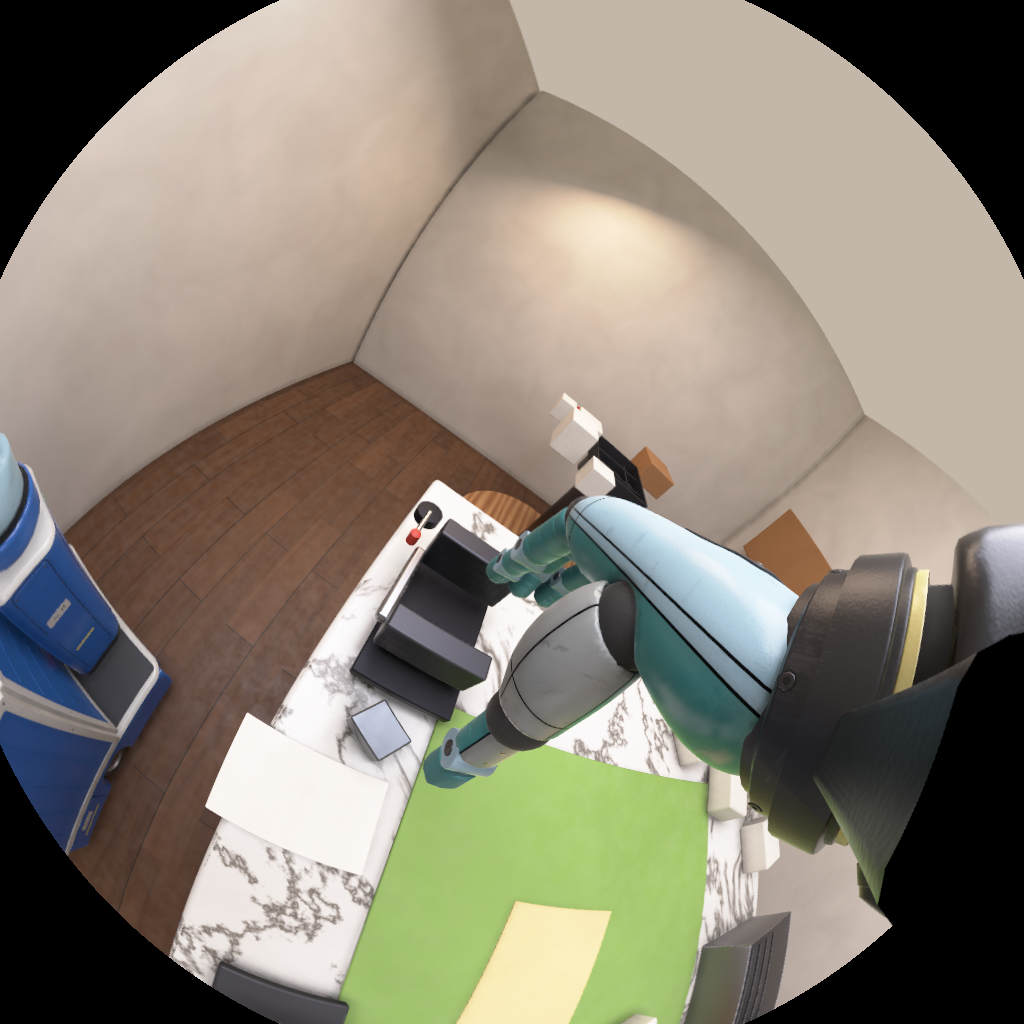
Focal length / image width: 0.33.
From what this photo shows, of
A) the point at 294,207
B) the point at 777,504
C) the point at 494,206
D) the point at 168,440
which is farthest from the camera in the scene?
the point at 777,504

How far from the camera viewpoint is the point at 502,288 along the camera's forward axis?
5.521ft

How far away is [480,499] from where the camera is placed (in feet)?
6.301

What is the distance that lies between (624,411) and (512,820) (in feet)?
6.781

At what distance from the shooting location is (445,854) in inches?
9.72

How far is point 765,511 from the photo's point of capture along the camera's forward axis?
2075 mm

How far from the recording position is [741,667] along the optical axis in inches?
1.86

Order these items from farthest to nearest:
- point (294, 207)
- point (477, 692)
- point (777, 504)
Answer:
point (777, 504) > point (294, 207) > point (477, 692)

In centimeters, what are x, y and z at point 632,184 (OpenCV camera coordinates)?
(66.6, -181.1, 116.0)

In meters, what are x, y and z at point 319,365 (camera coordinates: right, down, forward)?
(-1.200, -0.913, 1.741)

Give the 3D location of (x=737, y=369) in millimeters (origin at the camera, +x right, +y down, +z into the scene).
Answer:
(1382, -873, 1630)

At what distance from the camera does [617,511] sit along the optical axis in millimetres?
113

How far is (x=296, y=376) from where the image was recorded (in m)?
1.583

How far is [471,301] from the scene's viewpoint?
1.757 m

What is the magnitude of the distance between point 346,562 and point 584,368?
1.649 metres

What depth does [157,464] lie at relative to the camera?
0.827m

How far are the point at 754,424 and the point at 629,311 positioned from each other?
1.098m

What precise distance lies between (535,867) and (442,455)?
2.013 meters

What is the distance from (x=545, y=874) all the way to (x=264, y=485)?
5.014ft

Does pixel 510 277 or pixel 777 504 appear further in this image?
pixel 777 504

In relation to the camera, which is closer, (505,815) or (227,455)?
(505,815)

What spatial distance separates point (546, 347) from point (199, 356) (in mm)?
1786

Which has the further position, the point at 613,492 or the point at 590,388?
the point at 590,388
